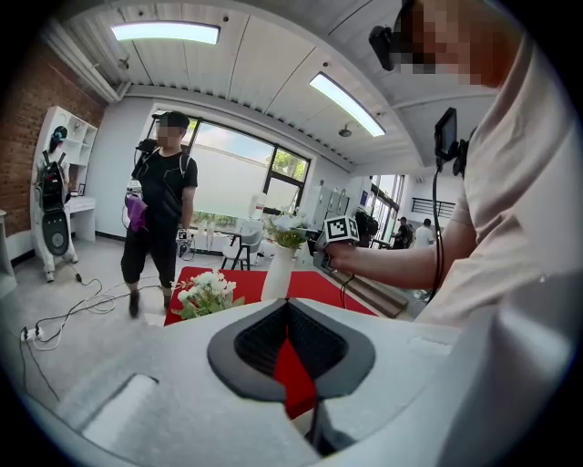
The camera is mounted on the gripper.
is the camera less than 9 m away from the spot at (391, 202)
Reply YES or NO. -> YES
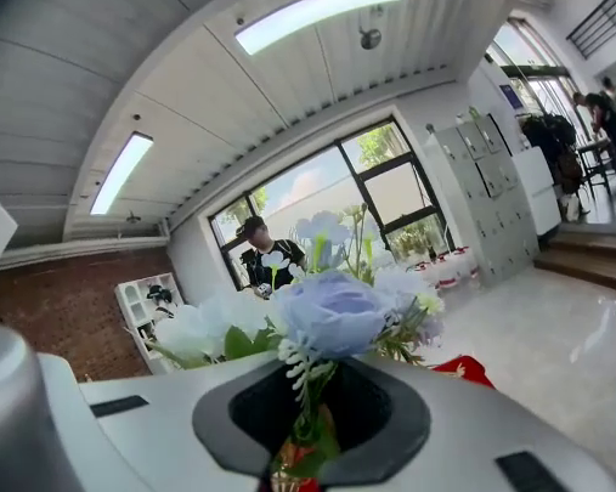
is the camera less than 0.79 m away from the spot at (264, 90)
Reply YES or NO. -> NO
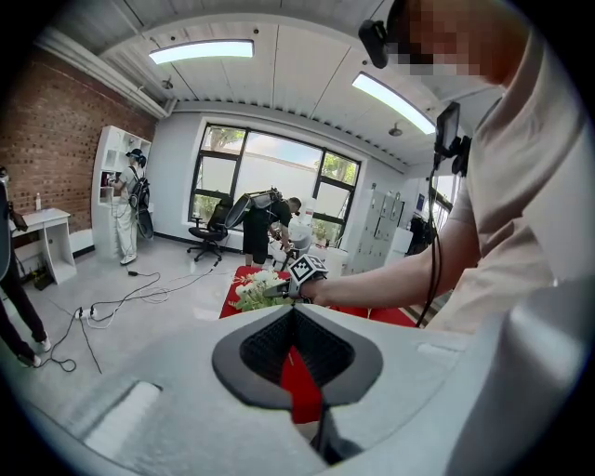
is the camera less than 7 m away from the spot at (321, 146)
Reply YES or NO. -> YES
